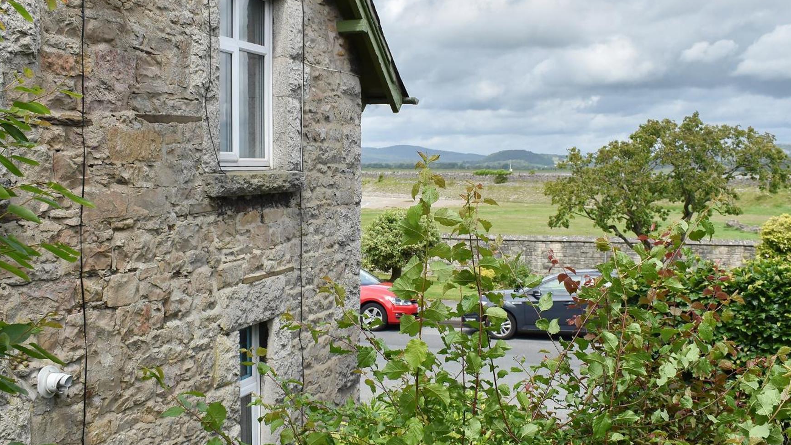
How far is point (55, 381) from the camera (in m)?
3.67
